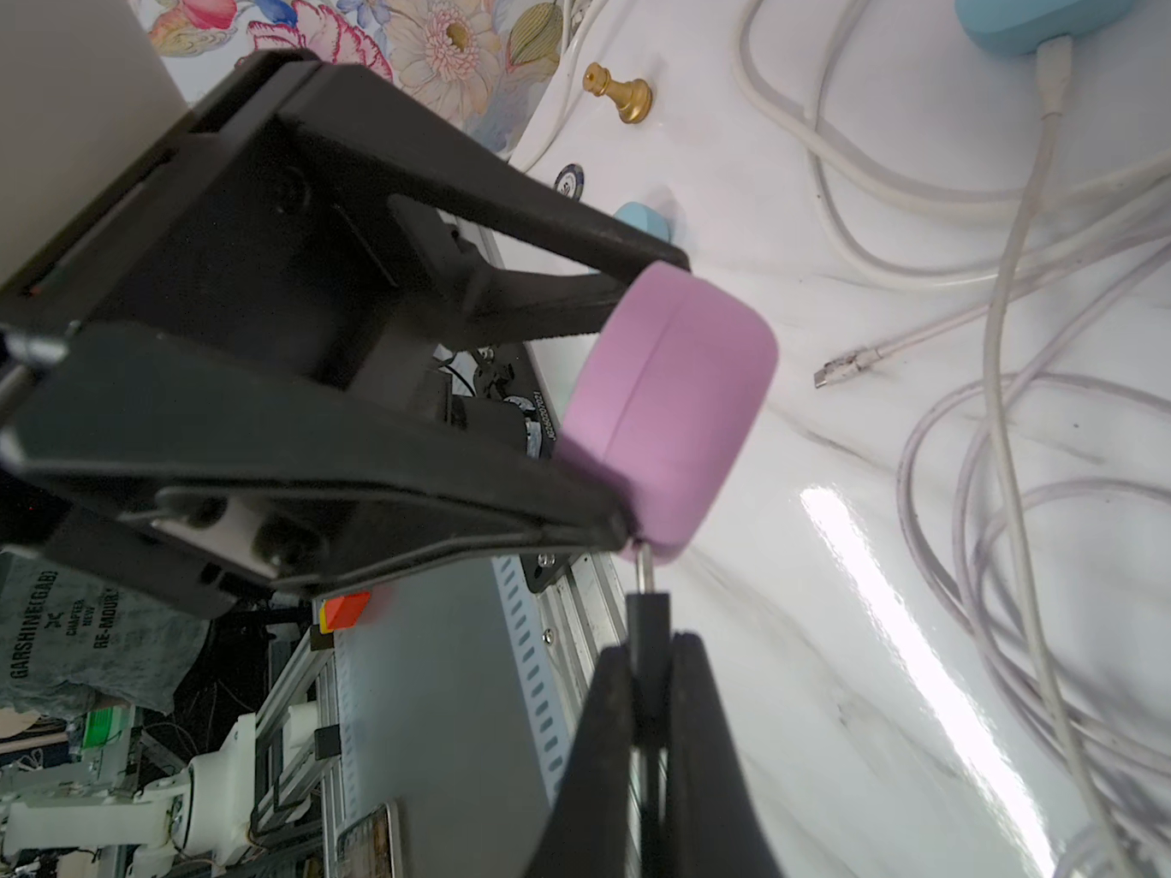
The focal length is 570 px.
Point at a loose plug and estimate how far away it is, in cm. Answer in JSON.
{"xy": [847, 376], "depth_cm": 26.0}
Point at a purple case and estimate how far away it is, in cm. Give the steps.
Pixel: (668, 401)
Edges: (621, 485), (724, 292)
Apparent size = sqrt((724 - 621)^2 + (485 - 292)^2) = 219 px
Real size ≈ 3.3 cm
Depth = focal length * real size / apparent size = 570 * 3.3 / 219 = 8.6 cm
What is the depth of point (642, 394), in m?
0.085
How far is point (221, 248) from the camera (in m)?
0.102
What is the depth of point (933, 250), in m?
0.242
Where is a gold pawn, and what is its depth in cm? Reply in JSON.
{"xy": [621, 94], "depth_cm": 39.7}
